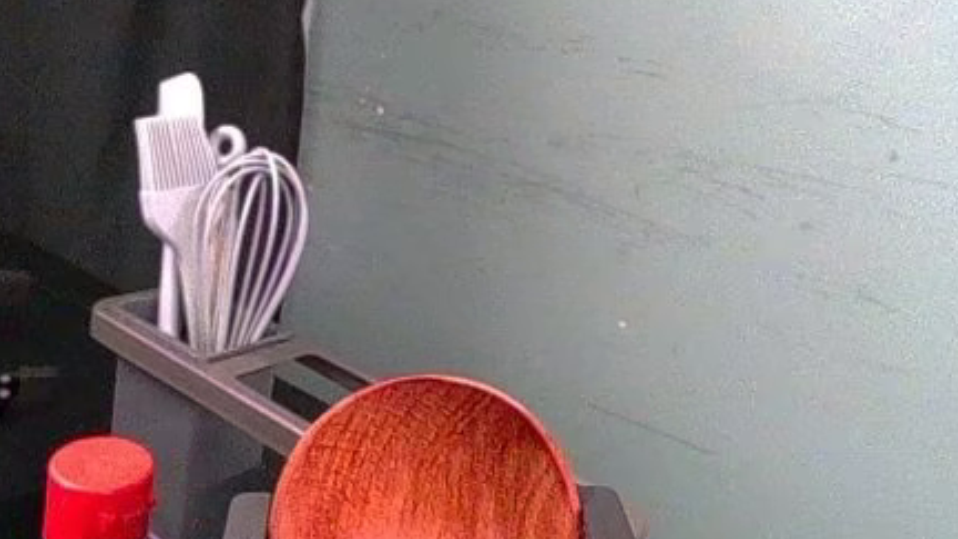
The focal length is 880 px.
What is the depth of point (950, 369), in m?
0.673
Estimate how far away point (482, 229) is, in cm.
91.7
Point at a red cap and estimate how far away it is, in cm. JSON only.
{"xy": [96, 475], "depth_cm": 24.1}
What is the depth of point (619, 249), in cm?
82.6
